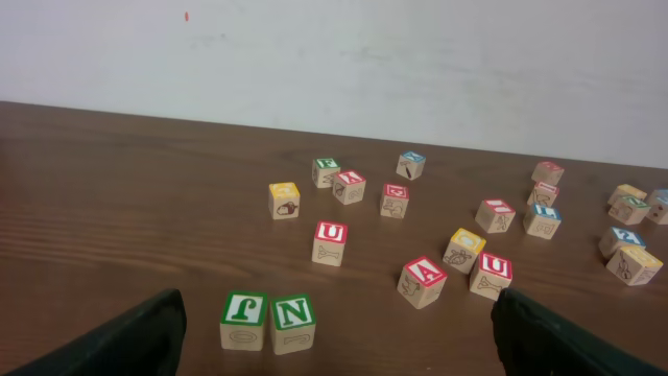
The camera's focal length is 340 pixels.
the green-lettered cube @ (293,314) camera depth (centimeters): 25
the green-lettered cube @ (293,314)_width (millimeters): 32
